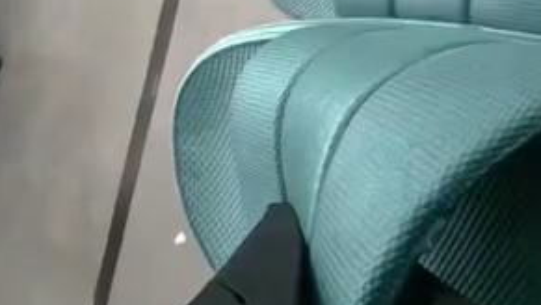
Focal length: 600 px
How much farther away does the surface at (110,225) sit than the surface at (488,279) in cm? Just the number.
186
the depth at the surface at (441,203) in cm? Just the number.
7
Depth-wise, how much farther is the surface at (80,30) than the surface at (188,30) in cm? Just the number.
36
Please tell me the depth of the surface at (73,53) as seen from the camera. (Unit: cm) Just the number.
218
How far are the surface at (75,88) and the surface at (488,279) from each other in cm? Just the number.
218
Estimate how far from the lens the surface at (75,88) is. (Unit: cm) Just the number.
216
